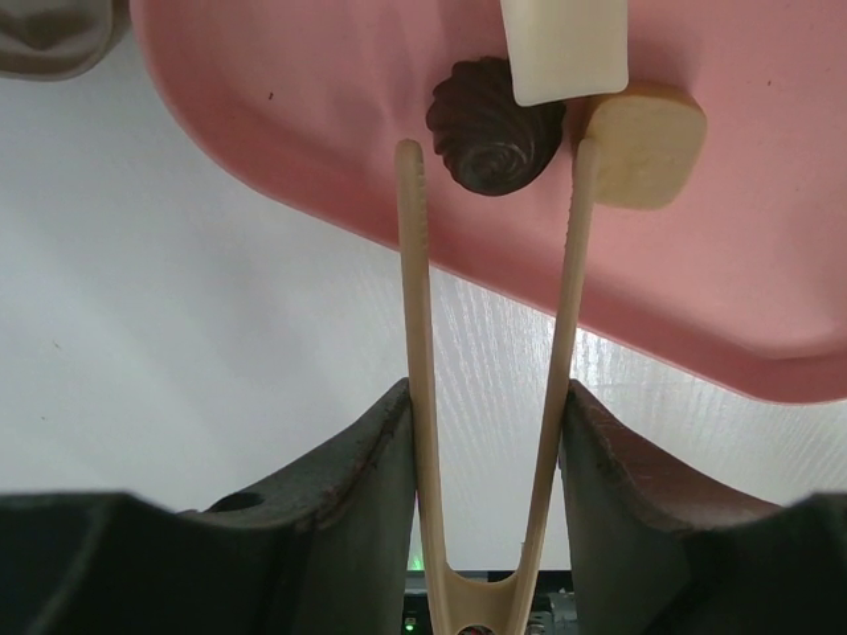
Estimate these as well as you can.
**Relative to the white block at <565, 46>, which way is the pink tray at <793, 199> in the photo: right or left?
A: left B: right**
B

**With a forward move of 21 millimeters, do the fingertips end up beyond where they'd be level with the pink tray at <793, 199>?
A: Yes B: No**
B

**In this photo, which way must the white block at <565, 46> travel vertically to reach the pink tray at <793, 199>: up or down?
A: down B: up**
A

